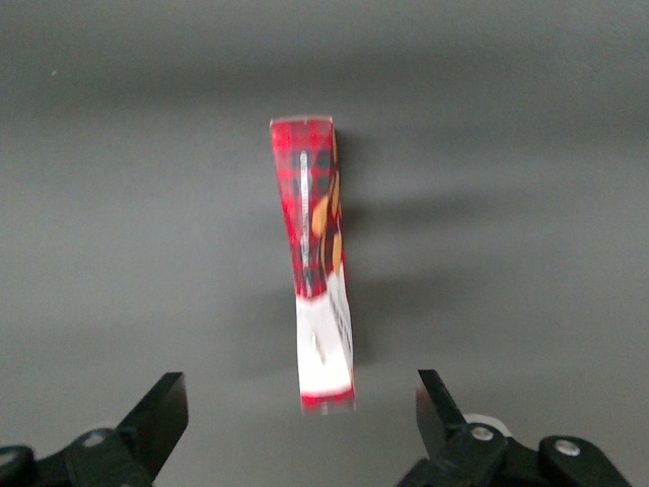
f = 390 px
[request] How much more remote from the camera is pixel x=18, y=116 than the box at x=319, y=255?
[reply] Approximately 3.2 inches
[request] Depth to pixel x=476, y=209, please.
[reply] Approximately 14.3 inches
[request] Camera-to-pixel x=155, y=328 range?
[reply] Approximately 15.3 inches
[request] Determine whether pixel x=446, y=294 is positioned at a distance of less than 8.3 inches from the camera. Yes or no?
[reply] No
